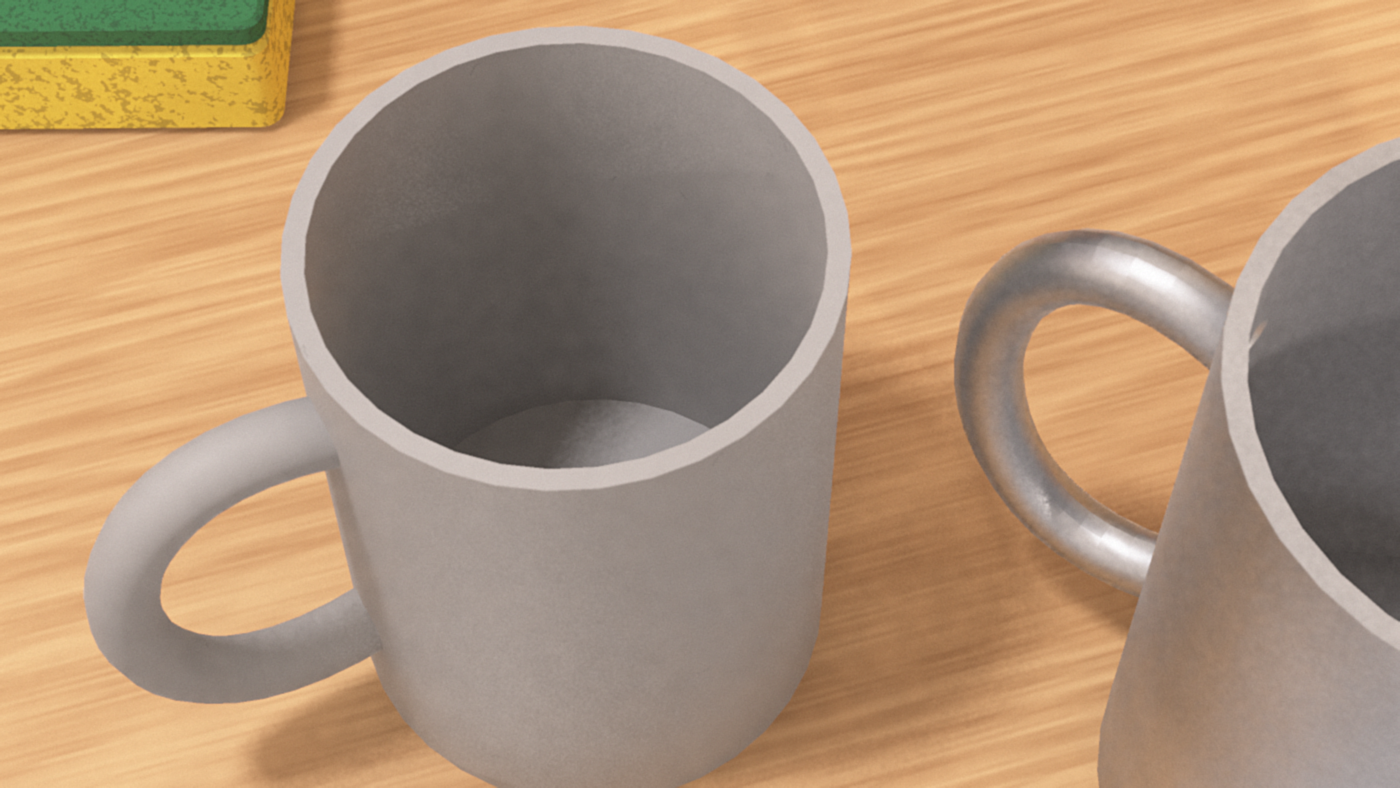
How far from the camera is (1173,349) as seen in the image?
1.404 ft

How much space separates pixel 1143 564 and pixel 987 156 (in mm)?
104

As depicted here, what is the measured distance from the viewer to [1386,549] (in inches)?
15.77

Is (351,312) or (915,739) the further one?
(915,739)

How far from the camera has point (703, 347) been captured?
0.40 m

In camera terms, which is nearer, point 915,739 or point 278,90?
point 915,739

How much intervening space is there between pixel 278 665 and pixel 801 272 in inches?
3.72

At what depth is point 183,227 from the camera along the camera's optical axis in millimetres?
442

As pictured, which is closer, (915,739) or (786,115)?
(786,115)

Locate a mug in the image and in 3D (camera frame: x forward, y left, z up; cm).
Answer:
(1230, 553), at (29.8, -6.2, -1.9)

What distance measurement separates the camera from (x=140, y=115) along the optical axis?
44.8cm

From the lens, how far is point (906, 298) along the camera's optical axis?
434 mm

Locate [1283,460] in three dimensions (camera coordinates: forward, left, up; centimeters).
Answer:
(37.2, -8.5, -1.0)

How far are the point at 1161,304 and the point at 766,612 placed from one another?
0.07m

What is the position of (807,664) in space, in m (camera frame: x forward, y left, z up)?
(0.395, -0.017, -0.042)

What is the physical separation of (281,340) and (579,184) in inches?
3.27

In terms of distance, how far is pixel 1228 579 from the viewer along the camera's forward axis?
0.30 meters

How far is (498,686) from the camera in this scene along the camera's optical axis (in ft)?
1.16
